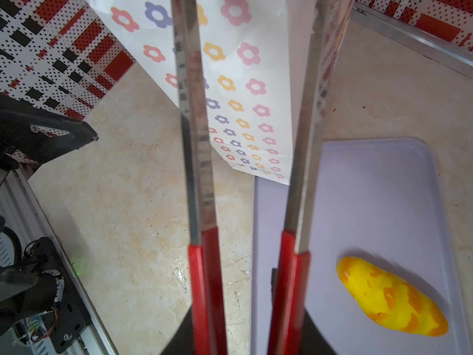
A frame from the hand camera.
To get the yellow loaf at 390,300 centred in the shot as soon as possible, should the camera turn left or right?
right
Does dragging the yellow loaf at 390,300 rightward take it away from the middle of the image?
yes
